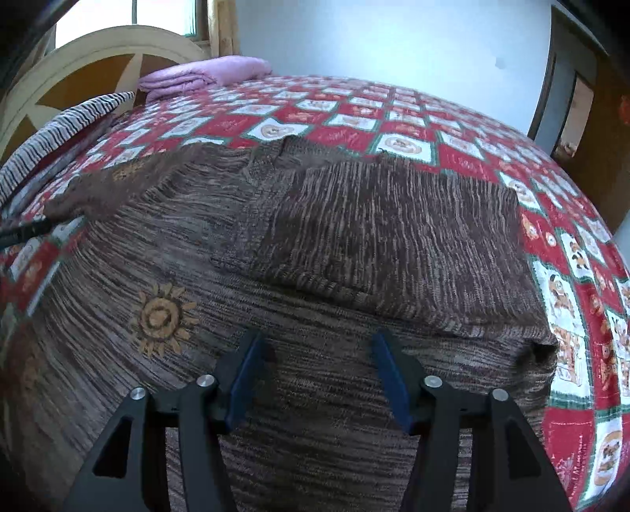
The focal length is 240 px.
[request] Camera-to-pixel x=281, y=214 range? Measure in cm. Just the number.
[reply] 17.1
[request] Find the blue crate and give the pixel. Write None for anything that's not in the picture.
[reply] None
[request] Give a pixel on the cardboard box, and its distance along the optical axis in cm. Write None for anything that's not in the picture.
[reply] None
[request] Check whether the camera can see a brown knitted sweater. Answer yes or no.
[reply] yes
